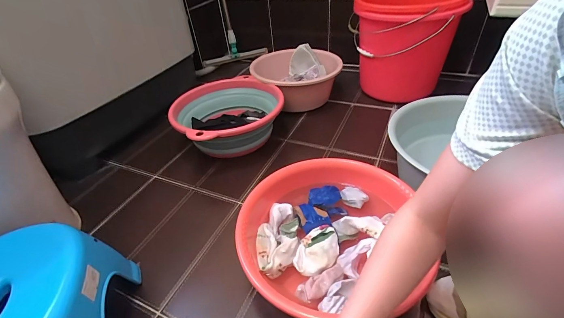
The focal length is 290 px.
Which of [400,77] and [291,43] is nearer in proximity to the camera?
[400,77]

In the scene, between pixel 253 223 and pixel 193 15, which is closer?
pixel 253 223

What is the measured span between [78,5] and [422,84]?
1.094 metres

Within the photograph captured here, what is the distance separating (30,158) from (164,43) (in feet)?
1.841

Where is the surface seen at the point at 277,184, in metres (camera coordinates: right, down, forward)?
(-0.010, 0.058, 0.648)

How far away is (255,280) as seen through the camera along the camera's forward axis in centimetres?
46.2

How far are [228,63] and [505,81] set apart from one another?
141.2cm

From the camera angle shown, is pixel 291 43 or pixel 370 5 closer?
pixel 370 5

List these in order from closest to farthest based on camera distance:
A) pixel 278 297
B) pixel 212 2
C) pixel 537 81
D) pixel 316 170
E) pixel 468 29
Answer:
pixel 537 81 < pixel 278 297 < pixel 316 170 < pixel 468 29 < pixel 212 2

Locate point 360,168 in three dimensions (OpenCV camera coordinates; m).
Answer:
(0.177, 0.021, 0.647)

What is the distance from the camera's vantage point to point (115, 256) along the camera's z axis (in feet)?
1.824

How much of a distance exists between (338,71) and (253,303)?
0.789 metres

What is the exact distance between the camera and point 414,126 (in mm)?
805

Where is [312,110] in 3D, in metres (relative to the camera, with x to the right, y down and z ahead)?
(0.116, -0.181, 1.071)

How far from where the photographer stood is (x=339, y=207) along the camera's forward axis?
2.135 feet

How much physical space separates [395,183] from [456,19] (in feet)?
2.040

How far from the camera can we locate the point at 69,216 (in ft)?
2.363

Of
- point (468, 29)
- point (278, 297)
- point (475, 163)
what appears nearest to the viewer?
point (475, 163)

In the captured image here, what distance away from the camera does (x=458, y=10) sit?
861 millimetres

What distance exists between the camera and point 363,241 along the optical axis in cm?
55.6

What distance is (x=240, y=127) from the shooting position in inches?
30.52

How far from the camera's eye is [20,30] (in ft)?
2.799

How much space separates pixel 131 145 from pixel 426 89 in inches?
41.52
